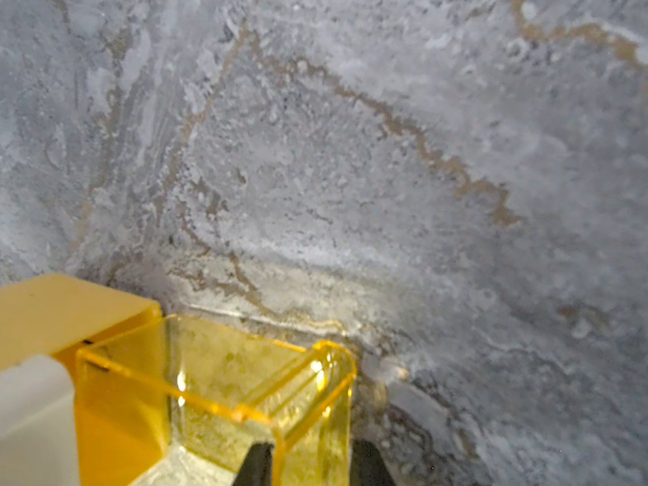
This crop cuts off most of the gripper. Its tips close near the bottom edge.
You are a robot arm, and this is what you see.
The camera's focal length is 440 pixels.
the yellow translucent tray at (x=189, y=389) side-to-side offset relative to the gripper (cm; positive means left) = 2.7
Cam view up-or-down from the gripper's centerline for the yellow translucent tray = up
the yellow translucent tray z distance from camera (cm) = 9.2
